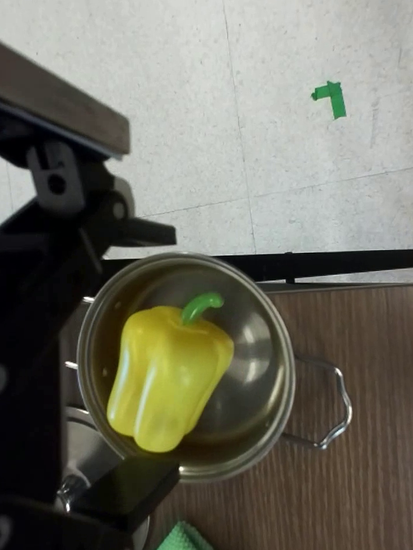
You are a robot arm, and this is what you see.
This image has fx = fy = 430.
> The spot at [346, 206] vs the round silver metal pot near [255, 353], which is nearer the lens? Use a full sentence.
Out of the spot at [346, 206] and the round silver metal pot near [255, 353], closest to the camera is the round silver metal pot near [255, 353].
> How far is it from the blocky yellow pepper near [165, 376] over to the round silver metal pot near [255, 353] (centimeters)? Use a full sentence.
Measured point to point, the blocky yellow pepper near [165, 376] and the round silver metal pot near [255, 353] are 4.3 centimetres apart.
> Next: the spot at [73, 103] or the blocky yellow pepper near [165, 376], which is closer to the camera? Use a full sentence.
Measured from the camera, the closer of the spot at [73, 103] and the blocky yellow pepper near [165, 376] is the spot at [73, 103].
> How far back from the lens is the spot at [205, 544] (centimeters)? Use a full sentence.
The spot at [205, 544] is at a depth of 20.8 centimetres.
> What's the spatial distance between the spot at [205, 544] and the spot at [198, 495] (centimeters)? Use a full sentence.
Measured in 3D, the distance from the spot at [205, 544] to the spot at [198, 495] is 2.3 centimetres.
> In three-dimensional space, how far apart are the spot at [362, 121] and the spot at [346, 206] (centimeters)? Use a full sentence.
Taking depth into account, the spot at [362, 121] and the spot at [346, 206] are 16.3 centimetres apart.
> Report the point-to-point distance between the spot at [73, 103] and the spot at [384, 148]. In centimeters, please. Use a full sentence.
The distance separating the spot at [73, 103] and the spot at [384, 148] is roughly 82.8 centimetres.
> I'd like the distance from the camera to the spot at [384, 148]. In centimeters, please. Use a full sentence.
The z-distance from the camera to the spot at [384, 148] is 81.0 centimetres.
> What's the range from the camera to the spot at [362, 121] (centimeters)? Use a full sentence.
From the lens, the spot at [362, 121] is about 81.9 centimetres away.
